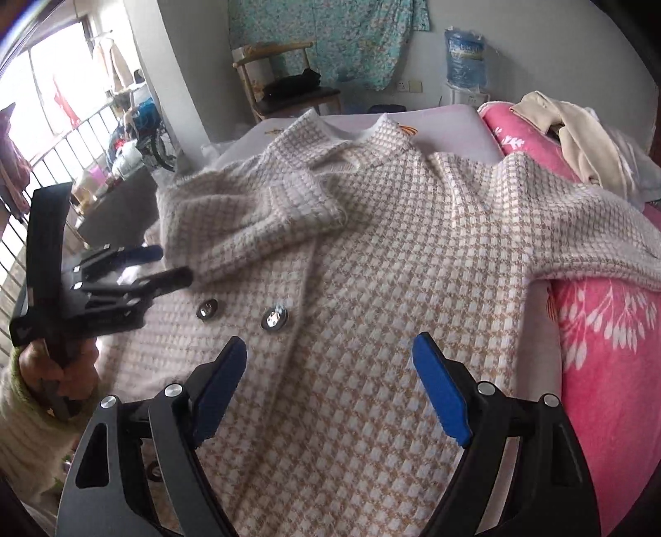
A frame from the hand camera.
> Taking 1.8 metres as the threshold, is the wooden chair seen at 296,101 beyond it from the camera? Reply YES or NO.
NO
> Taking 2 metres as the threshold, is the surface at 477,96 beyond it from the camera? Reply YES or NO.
NO
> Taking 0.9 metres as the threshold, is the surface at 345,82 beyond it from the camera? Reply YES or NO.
YES
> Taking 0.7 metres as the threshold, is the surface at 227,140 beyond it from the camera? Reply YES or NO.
YES
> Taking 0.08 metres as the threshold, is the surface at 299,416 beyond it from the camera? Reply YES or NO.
YES
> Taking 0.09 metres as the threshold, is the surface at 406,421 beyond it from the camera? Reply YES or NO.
YES
